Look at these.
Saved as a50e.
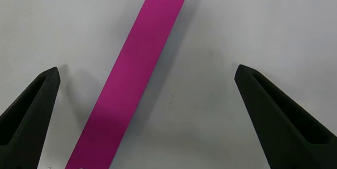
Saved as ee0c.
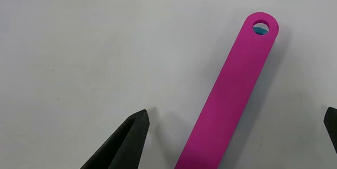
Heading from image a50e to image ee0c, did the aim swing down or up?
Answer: Up.
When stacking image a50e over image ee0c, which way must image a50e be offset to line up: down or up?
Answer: Down.
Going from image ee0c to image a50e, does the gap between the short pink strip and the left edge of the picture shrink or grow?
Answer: Shrink.
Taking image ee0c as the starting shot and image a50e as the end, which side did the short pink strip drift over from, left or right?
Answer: Right.
